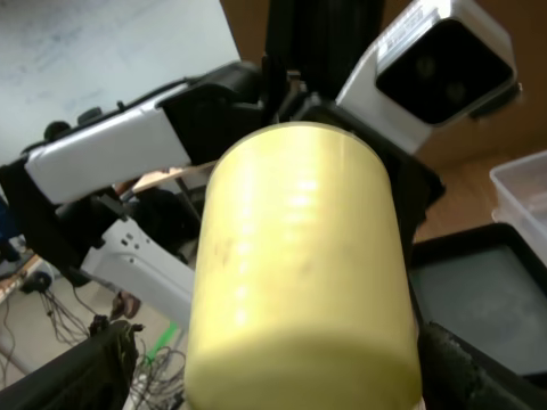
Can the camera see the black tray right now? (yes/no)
Yes.

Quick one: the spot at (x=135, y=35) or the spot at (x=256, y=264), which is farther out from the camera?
The spot at (x=135, y=35).

